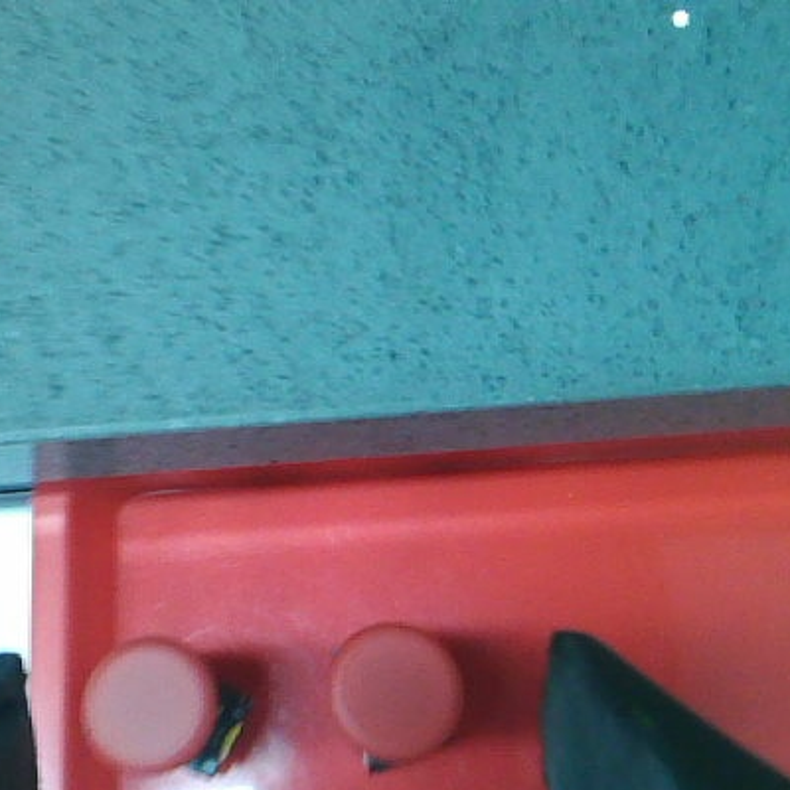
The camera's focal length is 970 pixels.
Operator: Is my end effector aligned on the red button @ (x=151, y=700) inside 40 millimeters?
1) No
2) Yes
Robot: 1
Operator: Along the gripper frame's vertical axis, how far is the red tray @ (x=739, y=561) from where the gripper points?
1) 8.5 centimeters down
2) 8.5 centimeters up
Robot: 1
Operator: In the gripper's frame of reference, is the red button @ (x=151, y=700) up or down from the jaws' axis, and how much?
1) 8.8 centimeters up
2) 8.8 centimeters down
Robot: 2
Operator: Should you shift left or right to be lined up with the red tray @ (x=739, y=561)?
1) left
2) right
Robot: 2
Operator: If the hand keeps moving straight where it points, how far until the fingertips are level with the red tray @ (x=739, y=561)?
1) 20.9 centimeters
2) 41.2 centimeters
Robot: 1
